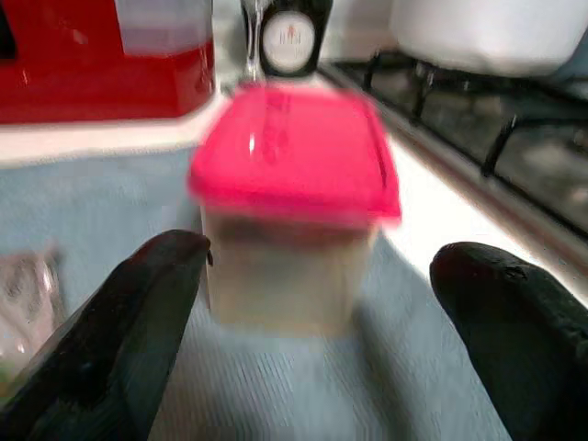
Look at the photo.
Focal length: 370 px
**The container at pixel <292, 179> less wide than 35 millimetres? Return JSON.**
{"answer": false}

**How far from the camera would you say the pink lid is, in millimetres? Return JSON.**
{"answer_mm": 122}

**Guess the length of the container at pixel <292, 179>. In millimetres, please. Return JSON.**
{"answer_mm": 107}

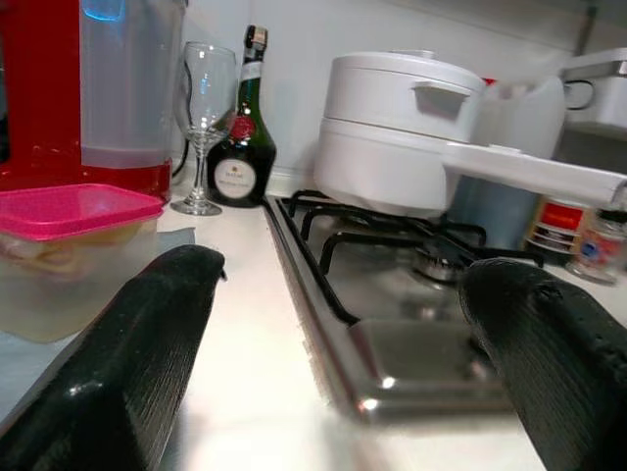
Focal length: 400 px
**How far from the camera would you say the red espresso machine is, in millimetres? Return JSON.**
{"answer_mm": 381}

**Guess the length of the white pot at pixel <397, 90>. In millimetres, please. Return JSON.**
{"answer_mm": 176}

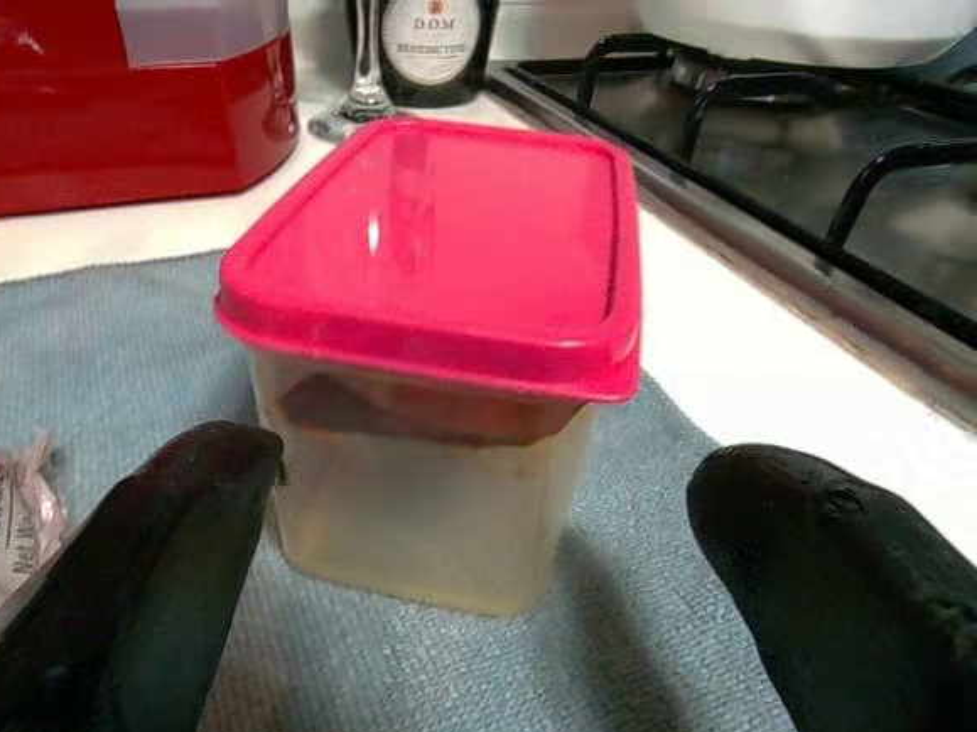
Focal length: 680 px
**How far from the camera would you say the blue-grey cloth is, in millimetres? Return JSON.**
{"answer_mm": 117}

